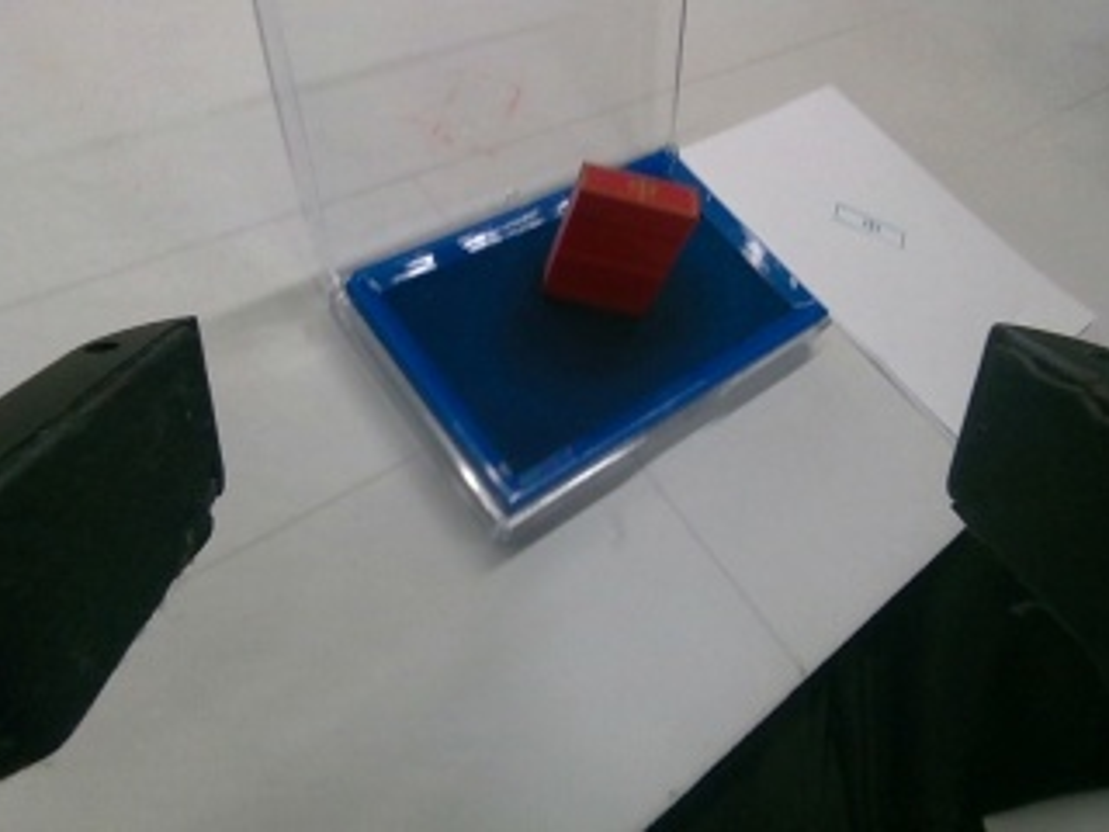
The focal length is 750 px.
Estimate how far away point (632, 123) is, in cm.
27.4
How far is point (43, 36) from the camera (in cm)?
25.4
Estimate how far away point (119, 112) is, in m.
0.243
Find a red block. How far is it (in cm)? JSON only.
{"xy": [632, 216], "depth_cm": 19.7}
